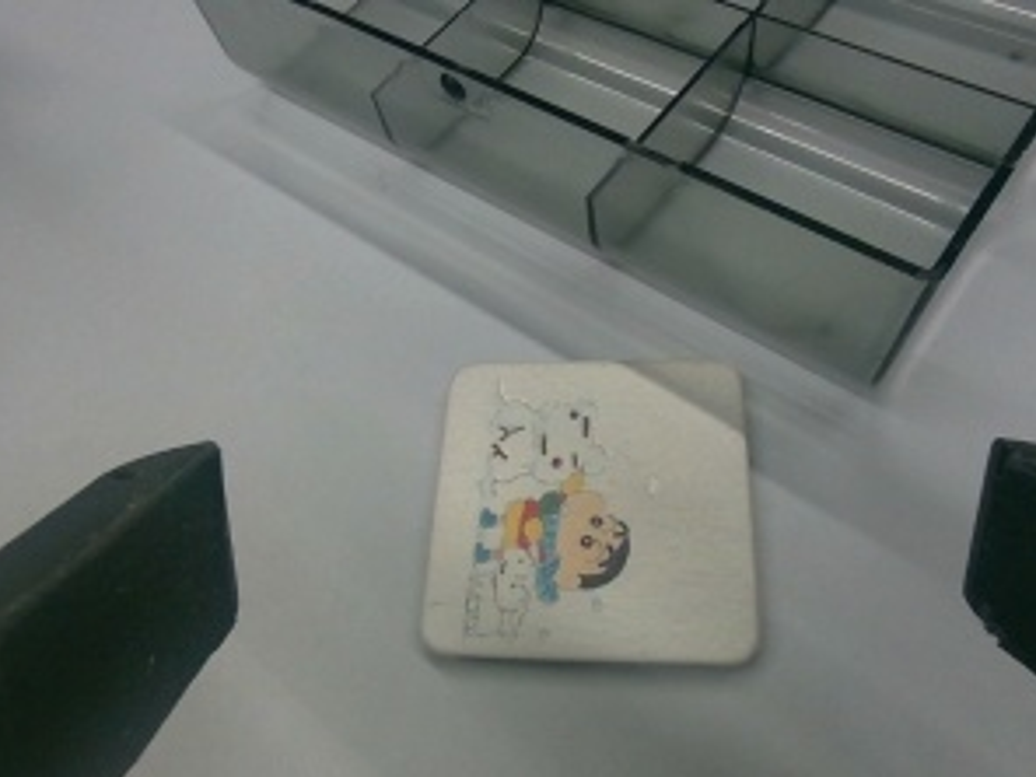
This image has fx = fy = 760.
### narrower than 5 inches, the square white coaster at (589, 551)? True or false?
True.

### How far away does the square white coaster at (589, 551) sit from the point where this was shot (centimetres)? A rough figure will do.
The camera is 14 centimetres from the square white coaster at (589, 551).

